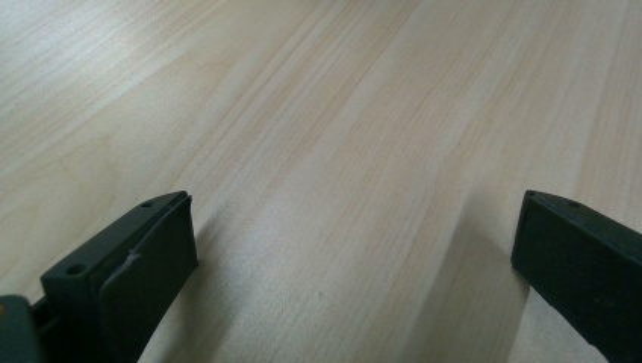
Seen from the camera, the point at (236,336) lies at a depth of 9.0cm.
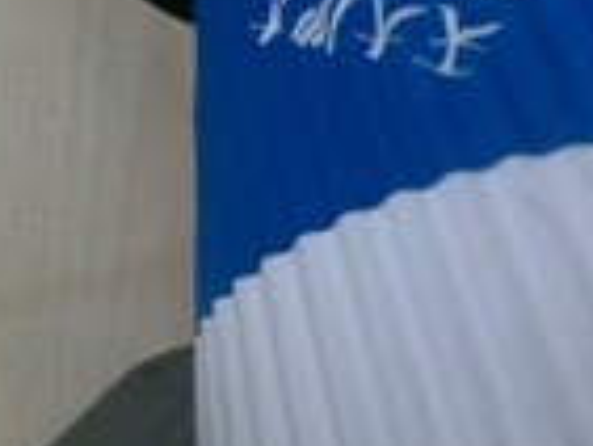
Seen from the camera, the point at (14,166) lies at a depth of 19.4cm.
